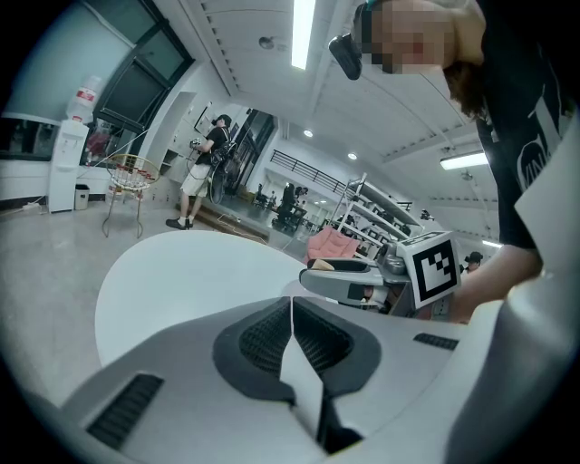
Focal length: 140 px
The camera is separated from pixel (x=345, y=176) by 447 cm.
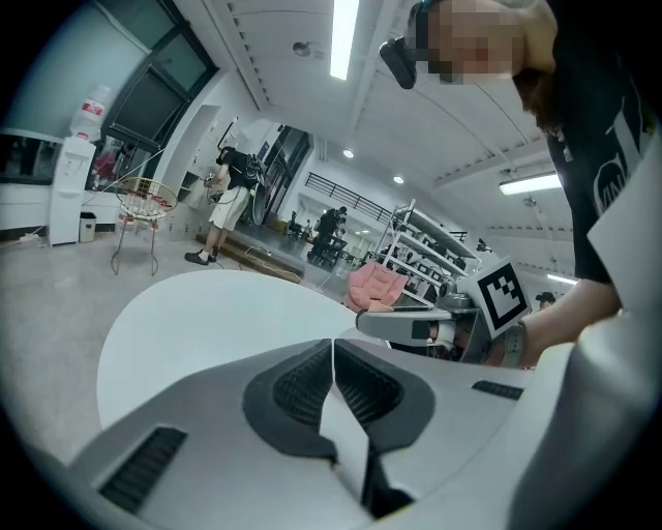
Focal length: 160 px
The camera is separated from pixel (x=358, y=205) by 466 cm.
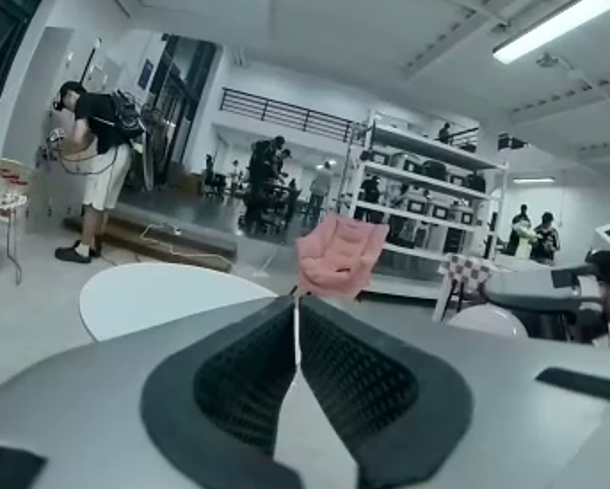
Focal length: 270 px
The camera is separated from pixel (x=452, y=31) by 190 cm.
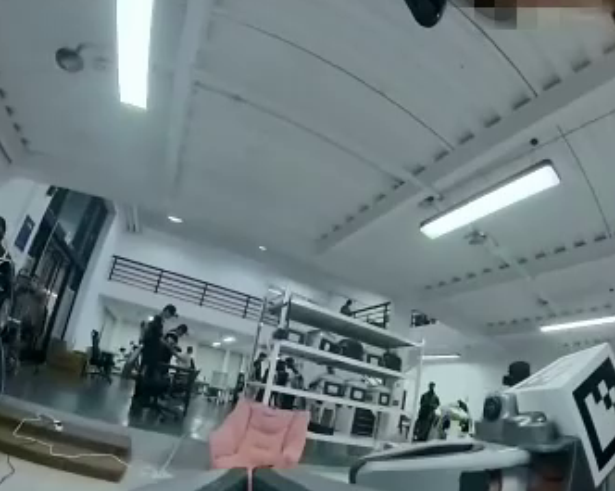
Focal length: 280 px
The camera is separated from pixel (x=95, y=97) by 192 cm.
